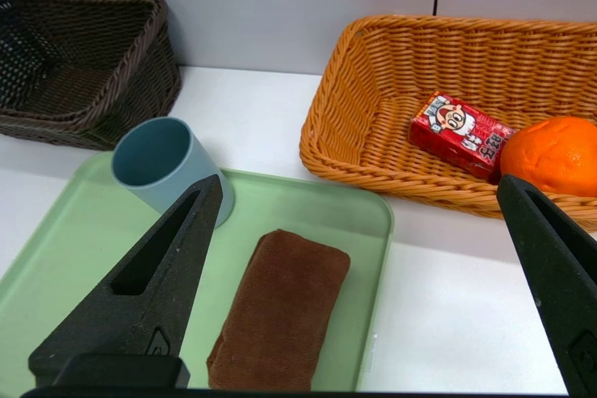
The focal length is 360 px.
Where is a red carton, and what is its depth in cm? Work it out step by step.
Location: (455, 131)
Endpoints: (448, 161), (476, 109)
Size in pixels = √((476 − 448)² + (161 − 109)²) = 59 px
Real size ≈ 5.7 cm
Depth = focal length × real size ÷ size in pixels = 360 × 5.7 ÷ 59 = 34.8 cm
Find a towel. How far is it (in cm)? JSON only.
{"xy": [264, 355], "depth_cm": 25.1}
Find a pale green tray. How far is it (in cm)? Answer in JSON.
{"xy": [99, 219], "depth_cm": 40.3}
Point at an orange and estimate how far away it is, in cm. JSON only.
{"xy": [556, 153], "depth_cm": 26.2}
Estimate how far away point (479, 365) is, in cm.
27.8
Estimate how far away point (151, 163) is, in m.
0.334
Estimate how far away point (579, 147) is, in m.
0.258
